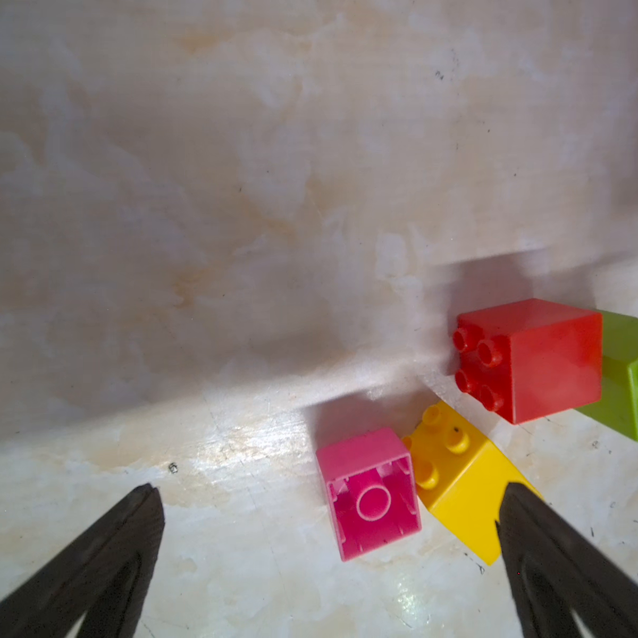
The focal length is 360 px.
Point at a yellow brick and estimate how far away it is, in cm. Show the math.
Position in the image: (464, 472)
Endpoints: (432, 515), (496, 446)
Size in the image = sqrt((496 - 432)^2 + (515 - 446)^2) = 94 px
True size: about 3.2 cm
Distance = focal length * true size / size in the image = 360 * 3.2 / 94 = 12.3 cm
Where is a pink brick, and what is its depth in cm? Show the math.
Position in the image: (365, 466)
Endpoints: (328, 503), (414, 482)
Size in the image = sqrt((414 - 328)^2 + (503 - 482)^2) = 89 px
True size: about 3.2 cm
Distance = focal length * true size / size in the image = 360 * 3.2 / 89 = 12.9 cm
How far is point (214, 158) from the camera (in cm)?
12.0
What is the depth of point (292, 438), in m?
0.142
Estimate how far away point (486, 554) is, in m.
0.134
